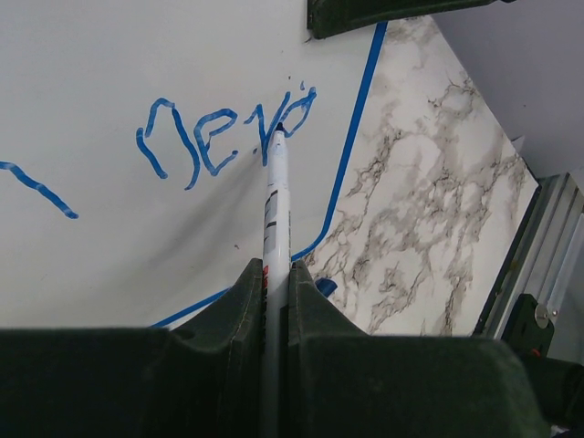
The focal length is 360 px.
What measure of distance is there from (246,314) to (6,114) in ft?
0.264

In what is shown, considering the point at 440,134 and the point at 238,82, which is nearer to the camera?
the point at 238,82

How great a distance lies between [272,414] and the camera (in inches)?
3.55

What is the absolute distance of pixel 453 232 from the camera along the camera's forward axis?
0.381 m

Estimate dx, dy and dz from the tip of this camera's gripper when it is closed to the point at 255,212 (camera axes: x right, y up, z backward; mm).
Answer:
(-13, 24, -35)

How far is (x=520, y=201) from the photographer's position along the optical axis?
1.493 ft

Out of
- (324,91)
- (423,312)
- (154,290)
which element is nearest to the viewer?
(324,91)

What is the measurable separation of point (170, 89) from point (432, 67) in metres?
0.373

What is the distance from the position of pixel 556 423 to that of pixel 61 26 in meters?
0.450

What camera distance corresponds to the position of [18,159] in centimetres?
9.9

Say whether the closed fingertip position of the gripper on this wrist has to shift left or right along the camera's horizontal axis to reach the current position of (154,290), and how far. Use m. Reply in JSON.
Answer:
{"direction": "left", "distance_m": 0.064}

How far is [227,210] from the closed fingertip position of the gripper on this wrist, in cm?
4.1

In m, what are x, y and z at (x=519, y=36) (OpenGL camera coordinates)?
(0.271, 0.225, -0.424)

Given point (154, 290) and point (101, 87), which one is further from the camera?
point (154, 290)

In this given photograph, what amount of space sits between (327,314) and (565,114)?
0.528 m

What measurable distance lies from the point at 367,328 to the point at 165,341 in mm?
289

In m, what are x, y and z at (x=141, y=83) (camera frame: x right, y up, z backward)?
(-0.045, 0.042, -0.106)

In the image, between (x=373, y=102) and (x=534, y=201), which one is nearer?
(x=373, y=102)

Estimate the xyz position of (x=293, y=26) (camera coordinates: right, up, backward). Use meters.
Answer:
(0.000, 0.068, -0.122)

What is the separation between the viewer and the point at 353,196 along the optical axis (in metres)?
0.319

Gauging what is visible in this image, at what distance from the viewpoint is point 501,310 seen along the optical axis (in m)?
0.408

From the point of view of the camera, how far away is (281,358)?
0.099 metres

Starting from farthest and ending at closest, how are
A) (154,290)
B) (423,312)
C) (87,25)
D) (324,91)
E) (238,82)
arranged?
(423,312) → (154,290) → (324,91) → (238,82) → (87,25)

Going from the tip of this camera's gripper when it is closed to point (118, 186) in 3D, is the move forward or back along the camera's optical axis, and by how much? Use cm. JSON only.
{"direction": "back", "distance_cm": 2.5}

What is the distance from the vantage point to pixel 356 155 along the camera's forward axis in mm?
327

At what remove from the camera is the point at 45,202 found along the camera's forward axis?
112mm

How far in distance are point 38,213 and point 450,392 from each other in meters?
0.128
